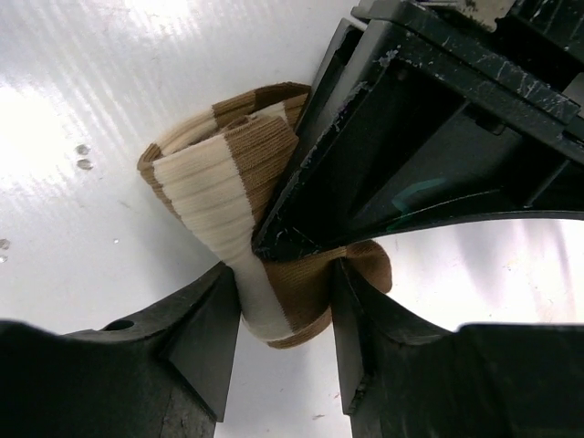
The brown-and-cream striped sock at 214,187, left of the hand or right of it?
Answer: left
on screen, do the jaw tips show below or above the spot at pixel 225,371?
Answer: above
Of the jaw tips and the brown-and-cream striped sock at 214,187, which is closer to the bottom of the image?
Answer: the jaw tips
